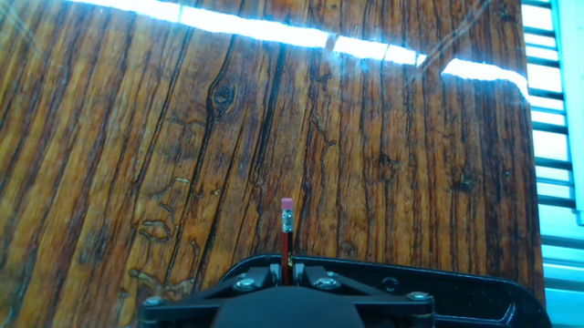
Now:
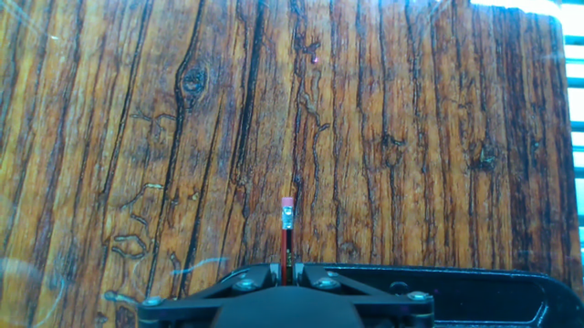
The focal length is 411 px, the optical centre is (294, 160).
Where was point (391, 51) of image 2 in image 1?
[389, 87]
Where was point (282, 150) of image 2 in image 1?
[294, 159]
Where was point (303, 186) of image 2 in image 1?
[311, 191]
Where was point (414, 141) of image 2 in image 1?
[406, 162]
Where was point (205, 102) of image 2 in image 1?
[232, 114]
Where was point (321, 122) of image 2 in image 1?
[329, 139]
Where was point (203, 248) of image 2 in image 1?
[220, 237]
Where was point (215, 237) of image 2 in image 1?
[232, 228]
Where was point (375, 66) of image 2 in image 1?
[376, 97]
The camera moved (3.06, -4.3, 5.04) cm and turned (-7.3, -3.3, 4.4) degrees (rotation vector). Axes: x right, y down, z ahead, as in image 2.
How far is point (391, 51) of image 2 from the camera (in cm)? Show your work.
Match in image 1: (389, 87)
Lens distortion: small
Corrected for the turn = (389, 87) rotated by (7.3, 3.3, -4.4) degrees = (410, 21)
Parallax in y = 21 − 51 = -30 px
Pixels from centre = 21 − 160 = -139 px
Depth = (focal length × move down − pixels from centre × move ahead) / parallax = (411 × (-4.3) − (-139) × 5.04) / (-30) = (-1767.3 − (-700.56)) / (-30) = -1066.74 / (-30) = 35.6 cm
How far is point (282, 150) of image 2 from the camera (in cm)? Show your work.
Match in image 1: (294, 159)
Lens distortion: small
Corrected for the turn = (294, 159) rotated by (7.3, 3.3, -4.4) degrees = (316, 105)
Parallax in y = 105 − 150 = -45 px
Pixels from centre = 105 − 160 = -55 px
Depth = (focal length × move down − pixels from centre × move ahead) / parallax = (411 × (-4.3) − (-55) × 5.04) / (-45) = (-1767.3 − (-277.2)) / (-45) = -1490.1 / (-45) = 33.1 cm
